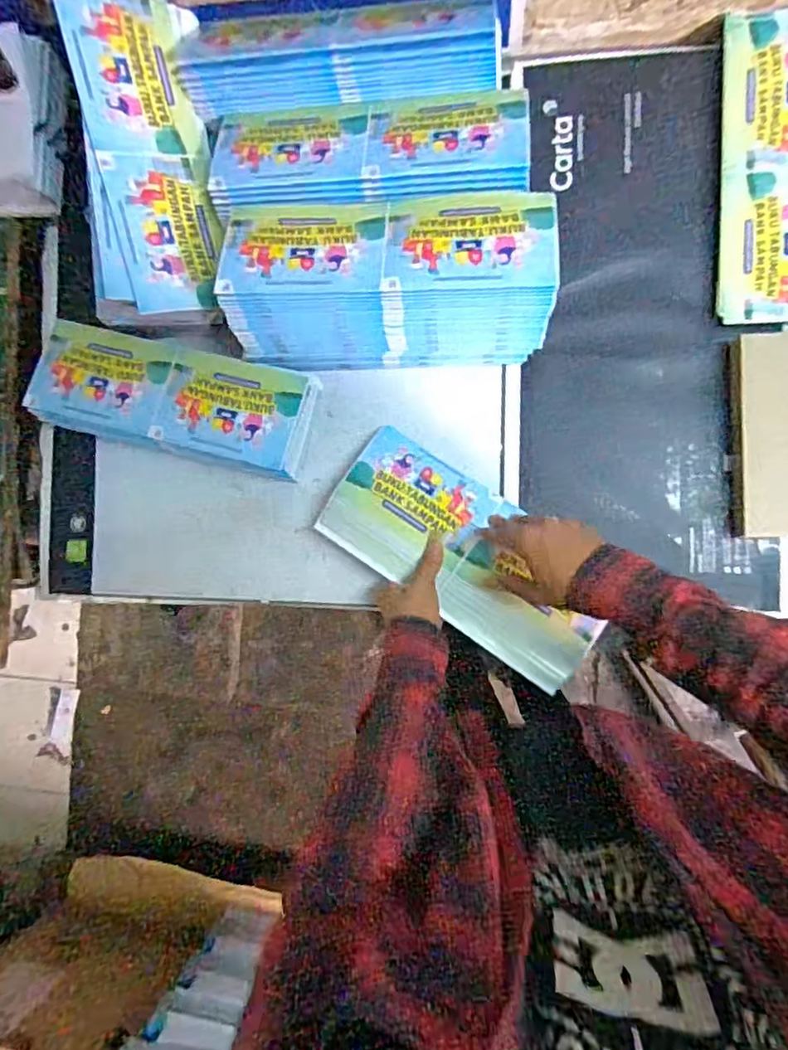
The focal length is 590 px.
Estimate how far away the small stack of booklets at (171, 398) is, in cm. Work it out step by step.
Opposite edges: (35, 368), (308, 430)
Real size ≈ 31.7 cm
Size in pixels = √((308 - 35)² + (430 - 368)²) = 280 px
Distance from the camera = focal length × real size / size in pixels = 590 × 31.7 / 280 = 66.8 cm
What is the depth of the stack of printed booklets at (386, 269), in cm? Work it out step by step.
Opposite edges: (215, 284), (560, 278)
Real size ≈ 34.5 cm
Size in pixels = √((560 - 215)² + (284 - 278)²) = 345 px
Distance from the camera = focal length × real size / size in pixels = 590 × 34.5 / 345 = 59.0 cm
